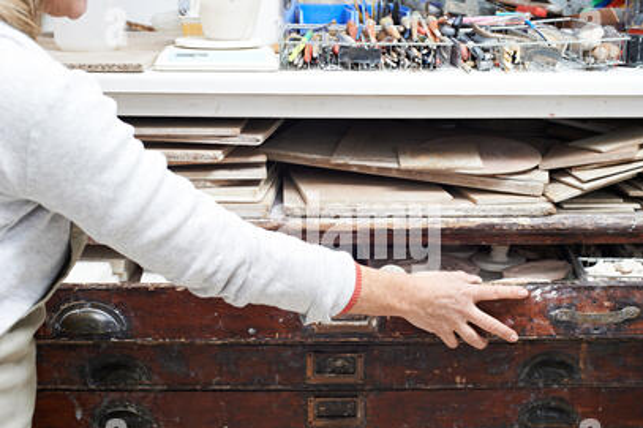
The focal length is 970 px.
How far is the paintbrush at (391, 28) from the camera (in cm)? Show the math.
Edges: (383, 17), (395, 41)
Real span across the view ≈ 5.0 cm
Apparent span = √((395 - 383)² + (41 - 17)²) = 27 px
Depth = focal length × real span / apparent span = 970 × 5.0 / 27 = 179.6 cm
